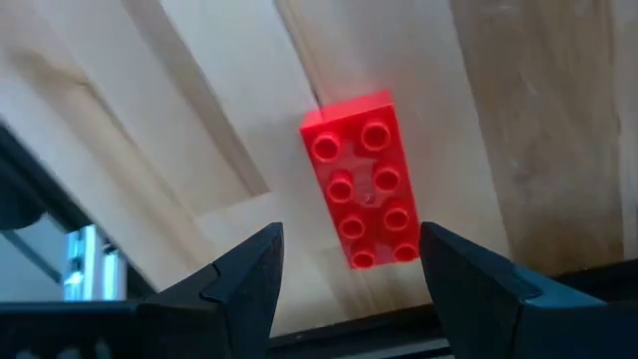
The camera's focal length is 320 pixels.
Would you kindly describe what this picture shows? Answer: A red eight-stud toy brick lies on a light wooden surface in front of the two dark fingers of a gripper.
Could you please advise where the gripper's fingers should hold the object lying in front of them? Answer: By its two long sides.
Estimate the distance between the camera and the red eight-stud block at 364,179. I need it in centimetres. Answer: 11.2
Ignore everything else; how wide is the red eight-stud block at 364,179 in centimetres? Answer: 3.0
